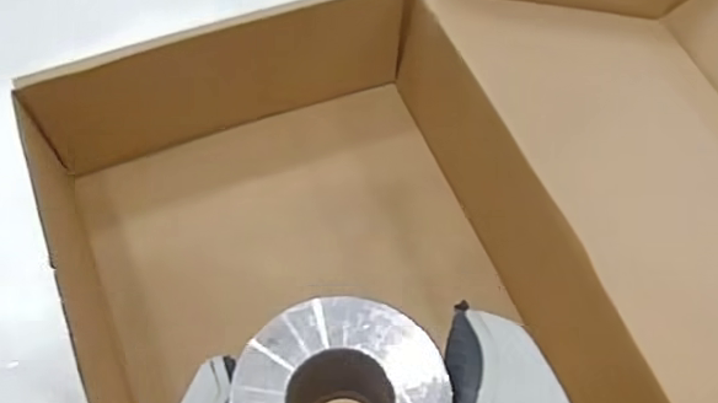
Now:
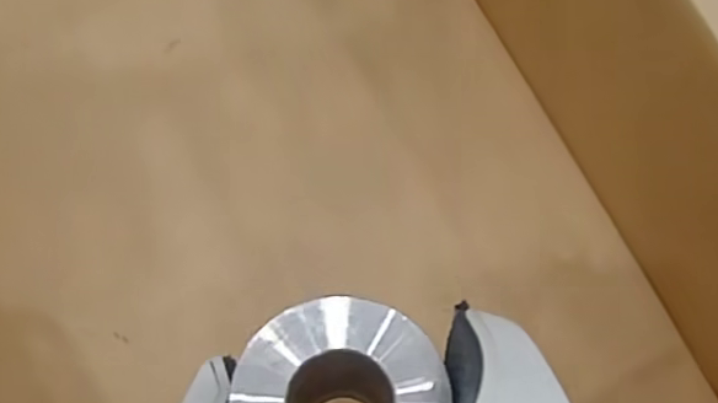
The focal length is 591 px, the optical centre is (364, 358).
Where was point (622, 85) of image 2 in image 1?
[576, 337]
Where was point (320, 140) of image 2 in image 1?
hidden
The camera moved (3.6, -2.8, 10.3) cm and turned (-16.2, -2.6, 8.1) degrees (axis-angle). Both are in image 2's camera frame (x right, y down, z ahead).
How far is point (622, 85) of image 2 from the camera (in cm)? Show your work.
Same point in image 1: (576, 337)
Lens distortion: too large to triangulate
Estimated depth ≈ 14.5 cm
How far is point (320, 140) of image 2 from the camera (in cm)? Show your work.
Same point in image 1: hidden, so can't triangulate
Estimated depth ≈ 18.5 cm
